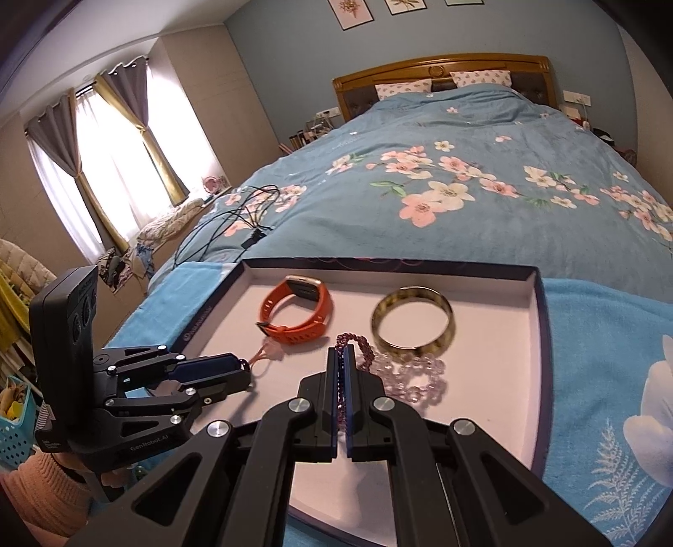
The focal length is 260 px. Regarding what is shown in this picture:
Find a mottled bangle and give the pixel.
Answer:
(414, 322)

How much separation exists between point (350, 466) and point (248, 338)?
0.153 metres

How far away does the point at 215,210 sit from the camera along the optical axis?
0.963 m

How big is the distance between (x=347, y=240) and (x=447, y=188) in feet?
0.702

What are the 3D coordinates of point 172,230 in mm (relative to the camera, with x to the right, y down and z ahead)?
(-1360, -498, 1771)

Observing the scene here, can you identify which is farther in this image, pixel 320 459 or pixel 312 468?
pixel 312 468

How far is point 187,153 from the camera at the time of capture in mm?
1947

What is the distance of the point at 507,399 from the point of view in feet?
0.398

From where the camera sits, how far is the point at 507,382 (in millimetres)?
129

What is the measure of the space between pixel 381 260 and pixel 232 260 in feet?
1.620

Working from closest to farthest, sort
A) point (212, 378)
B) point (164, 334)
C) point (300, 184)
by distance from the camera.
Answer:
point (212, 378) → point (164, 334) → point (300, 184)

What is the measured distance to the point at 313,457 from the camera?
0.068m

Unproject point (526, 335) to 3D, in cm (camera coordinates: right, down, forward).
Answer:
(13.1, 3.1, 14.3)

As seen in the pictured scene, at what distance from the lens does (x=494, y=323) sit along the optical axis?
0.161m

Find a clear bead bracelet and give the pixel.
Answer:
(414, 375)

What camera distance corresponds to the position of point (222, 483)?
5.1 cm

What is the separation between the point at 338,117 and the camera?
201.6 centimetres

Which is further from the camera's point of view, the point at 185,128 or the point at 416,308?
the point at 185,128

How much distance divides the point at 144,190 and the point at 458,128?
2.504 metres
